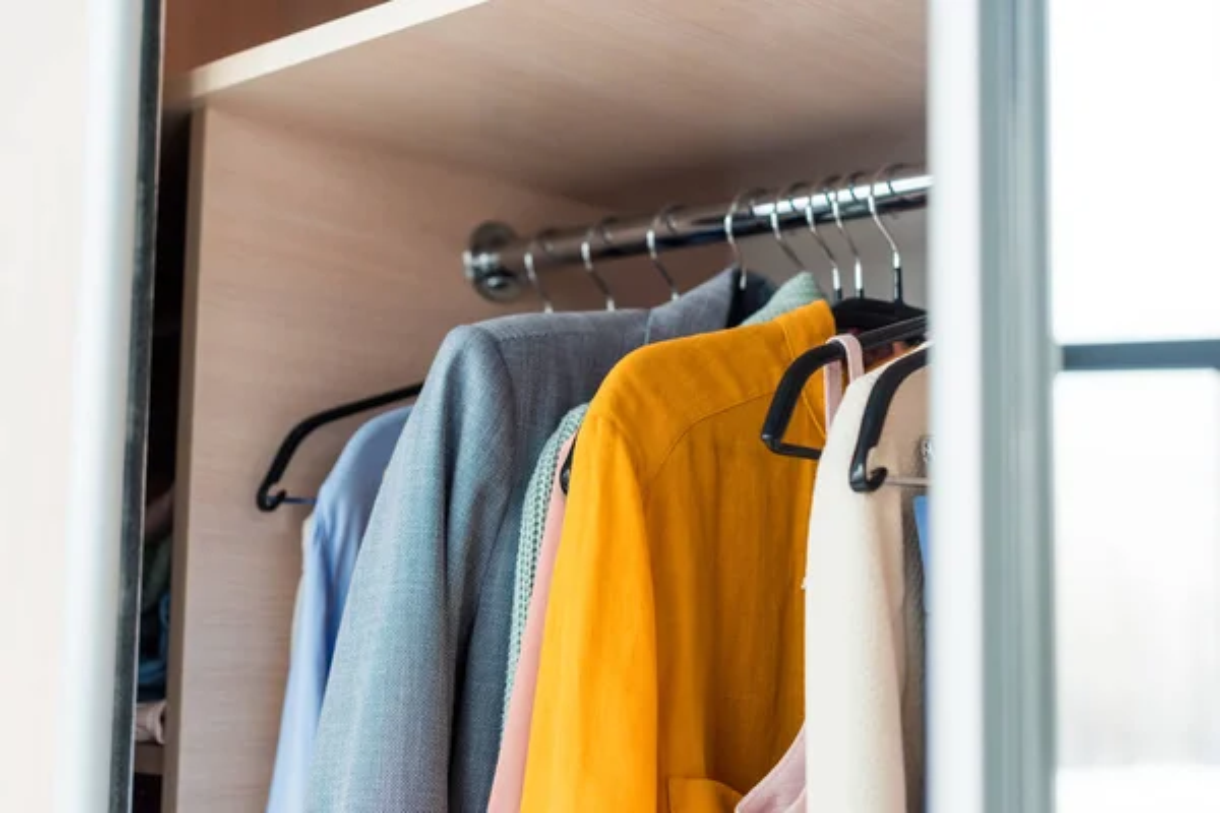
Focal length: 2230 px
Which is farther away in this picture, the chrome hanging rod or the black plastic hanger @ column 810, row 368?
The chrome hanging rod, by depth.
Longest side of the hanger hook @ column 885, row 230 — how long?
close to 10 cm
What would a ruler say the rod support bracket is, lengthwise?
7 cm.
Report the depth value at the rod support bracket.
187 cm, roughly.
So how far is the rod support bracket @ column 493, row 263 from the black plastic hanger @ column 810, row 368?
roughly 54 cm
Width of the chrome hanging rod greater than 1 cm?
Yes
